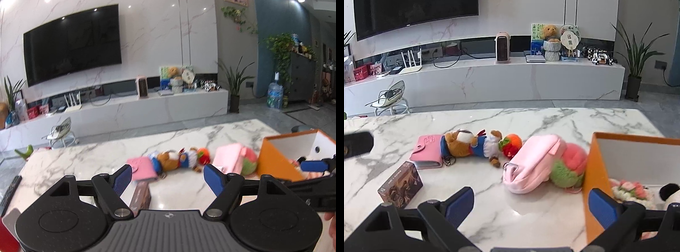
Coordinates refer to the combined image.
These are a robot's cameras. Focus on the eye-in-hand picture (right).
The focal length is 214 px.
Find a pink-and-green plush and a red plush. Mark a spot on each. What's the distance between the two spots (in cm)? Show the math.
Pink-and-green plush: pixel (569, 167), depth ≈ 35.8 cm
Red plush: pixel (512, 144), depth ≈ 44.4 cm
Offset across the image ≈ 11.1 cm
Depth offset = 44.4 − 35.8 = 8.6 cm
Distance = √(offset across the image² + depth offset²) = √(11.1² + 8.6²) = 14.0 cm
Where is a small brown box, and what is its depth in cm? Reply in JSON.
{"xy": [400, 184], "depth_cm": 31.4}
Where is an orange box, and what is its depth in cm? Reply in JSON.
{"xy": [595, 165], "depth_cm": 29.9}
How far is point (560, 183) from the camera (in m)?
0.363
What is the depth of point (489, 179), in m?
0.403
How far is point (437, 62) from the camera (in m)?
1.607
